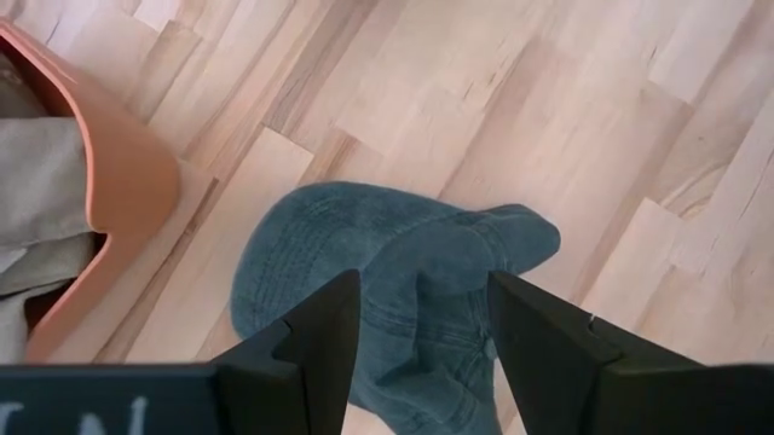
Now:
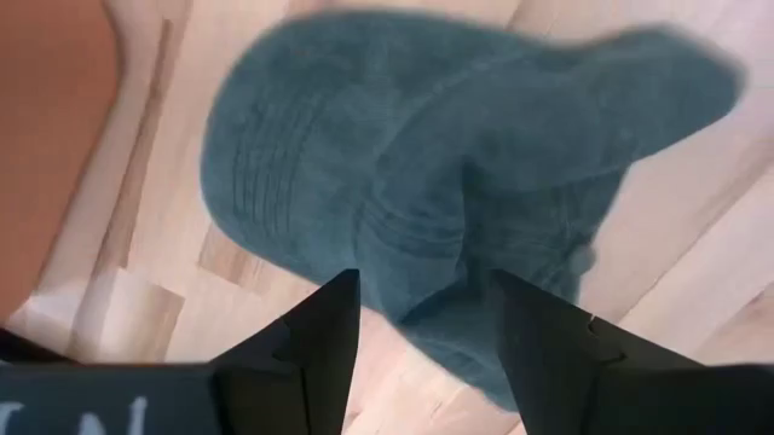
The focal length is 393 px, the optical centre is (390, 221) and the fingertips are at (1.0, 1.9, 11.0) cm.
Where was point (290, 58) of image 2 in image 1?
[306, 209]
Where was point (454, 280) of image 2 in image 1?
[411, 357]
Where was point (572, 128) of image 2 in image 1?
[477, 258]
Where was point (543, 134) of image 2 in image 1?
[462, 260]
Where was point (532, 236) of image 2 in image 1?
[459, 332]
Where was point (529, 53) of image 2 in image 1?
[450, 215]
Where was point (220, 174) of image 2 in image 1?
[250, 280]
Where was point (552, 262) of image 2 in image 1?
[473, 351]
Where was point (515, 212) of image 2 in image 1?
[447, 314]
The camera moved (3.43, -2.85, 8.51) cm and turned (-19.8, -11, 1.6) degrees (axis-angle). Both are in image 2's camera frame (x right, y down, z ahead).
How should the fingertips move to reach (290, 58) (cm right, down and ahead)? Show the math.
In image 1: (306, 209)
Lens distortion: small
With the camera's turn undone = (306, 209) rotated by (19.8, 11, -1.6) degrees = (378, 69)
Disparity in x = 378 - 290 = 88 px
Pixels from centre = 378 - 390 = -12 px
Depth = (focal length × move right - pixels from centre × move ahead) / disparity = (393 × 3.43 - (-12) × 8.51) / 88 = (1347.99 - (-102.12)) / 88 = 1450.11 / 88 = 16.5 cm
Right of the camera = (x - centre x) × depth / focal length = (290 - 390) × 16.5 / 393 = -4.2 cm
Down from the camera = (y - centre y) × depth / focal length = (58 - 221) × 16.5 / 393 = -6.8 cm
From the fingertips = (right, down, depth) - fingertips = (-4.2, -6.8, 16.5) - (1.0, 1.9, 11.0) = (-5.2, -8.7, 5.5) cm
If I closed now, would that point be between the fingertips? no
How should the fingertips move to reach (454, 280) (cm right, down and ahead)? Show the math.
In image 1: (411, 357)
Lens distortion: small
With the camera's turn undone = (411, 357) rotated by (19.8, 11, -1.6) degrees = (488, 216)
Disparity in y = 216 - 280 = -64 px
Pixels from centre = 216 - 221 = -5 px
Depth = (focal length × move down - pixels from centre × move ahead) / disparity = (393 × (-2.85) - (-5) × 8.51) / (-64) = (-1120.05 - (-42.55)) / (-64) = -1077.5 / (-64) = 16.8 cm
Right of the camera = (x - centre x) × depth / focal length = (454 - 390) × 16.8 / 393 = 2.7 cm
Down from the camera = (y - centre y) × depth / focal length = (280 - 221) × 16.8 / 393 = 2.5 cm
From the fingertips = (right, down, depth) - fingertips = (2.7, 2.5, 16.8) - (1.0, 1.9, 11.0) = (1.7, 0.6, 5.8) cm
If I closed now, would that point be between the fingertips? no
